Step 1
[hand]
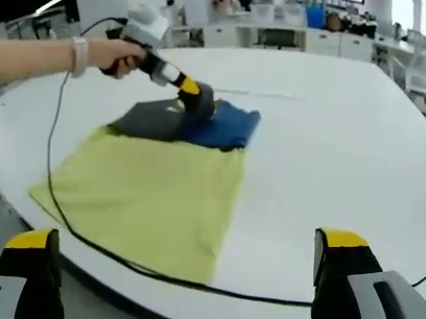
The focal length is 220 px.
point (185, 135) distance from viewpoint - 17.7 inches
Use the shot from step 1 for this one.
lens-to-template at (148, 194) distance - 13.2 inches
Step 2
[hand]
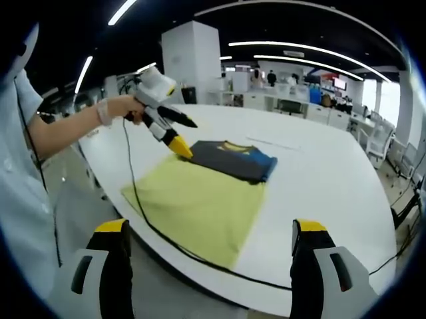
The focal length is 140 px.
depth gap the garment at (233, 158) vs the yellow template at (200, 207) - 6.4 inches
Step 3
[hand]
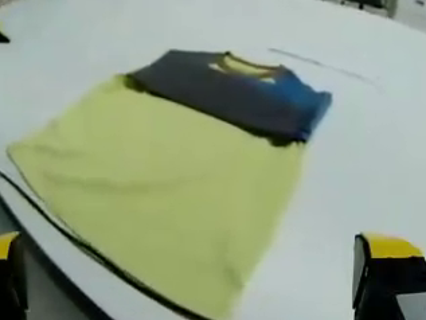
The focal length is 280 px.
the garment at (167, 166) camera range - 13.7 inches
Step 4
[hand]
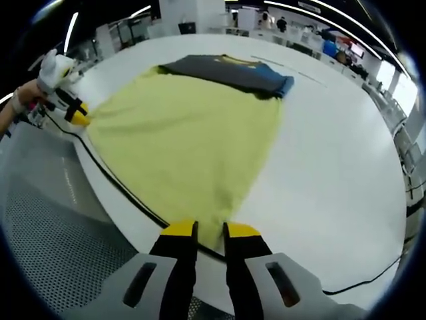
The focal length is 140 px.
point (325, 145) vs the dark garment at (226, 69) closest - point (325, 145)
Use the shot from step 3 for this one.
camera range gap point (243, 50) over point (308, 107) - 6.7 inches
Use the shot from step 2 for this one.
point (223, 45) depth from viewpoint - 160.3 inches
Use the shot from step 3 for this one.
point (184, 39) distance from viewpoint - 24.9 inches
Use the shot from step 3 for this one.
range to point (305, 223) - 11.5 inches
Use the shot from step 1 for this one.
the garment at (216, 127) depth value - 18.2 inches
